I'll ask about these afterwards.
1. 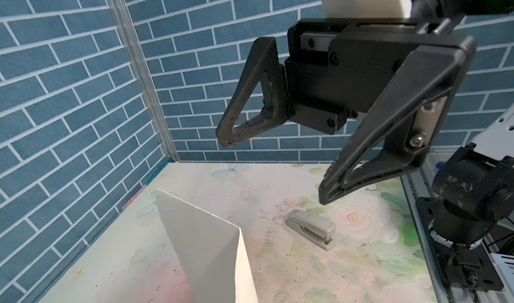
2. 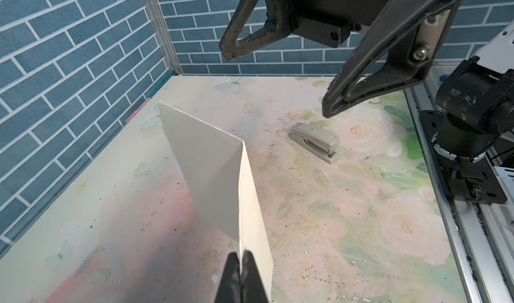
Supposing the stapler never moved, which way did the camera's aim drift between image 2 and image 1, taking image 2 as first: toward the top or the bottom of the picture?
The top

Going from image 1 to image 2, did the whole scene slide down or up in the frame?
Up

